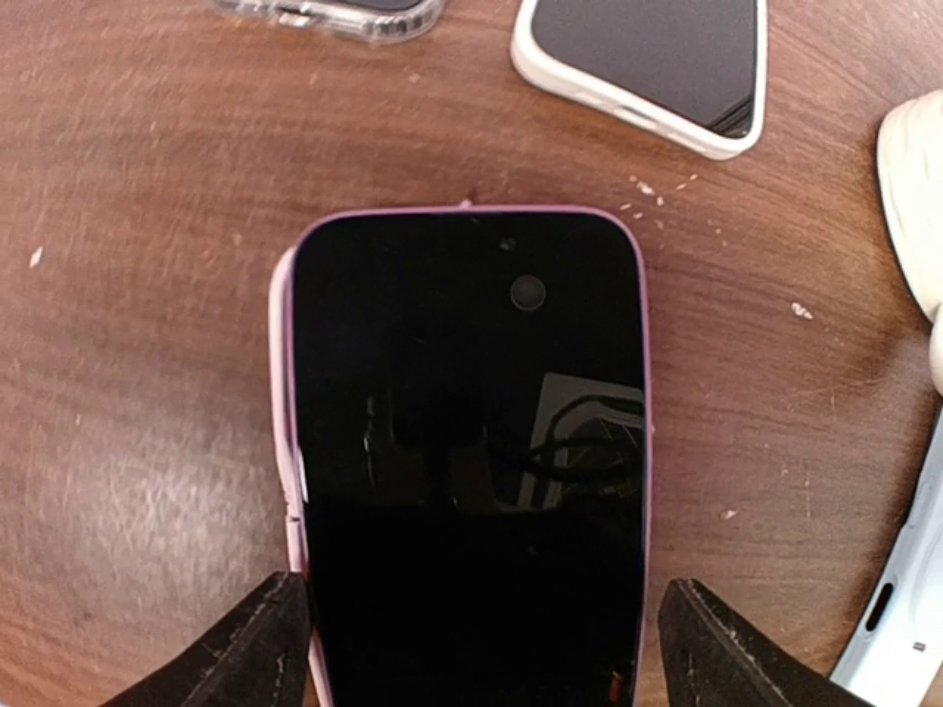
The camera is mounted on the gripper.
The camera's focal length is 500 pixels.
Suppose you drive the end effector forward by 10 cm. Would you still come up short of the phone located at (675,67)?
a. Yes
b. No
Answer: b. No
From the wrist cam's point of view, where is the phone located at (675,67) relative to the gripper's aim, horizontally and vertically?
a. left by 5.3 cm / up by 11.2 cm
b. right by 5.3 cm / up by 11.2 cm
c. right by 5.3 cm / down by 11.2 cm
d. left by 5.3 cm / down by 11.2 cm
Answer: b. right by 5.3 cm / up by 11.2 cm
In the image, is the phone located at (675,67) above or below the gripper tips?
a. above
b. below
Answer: a. above
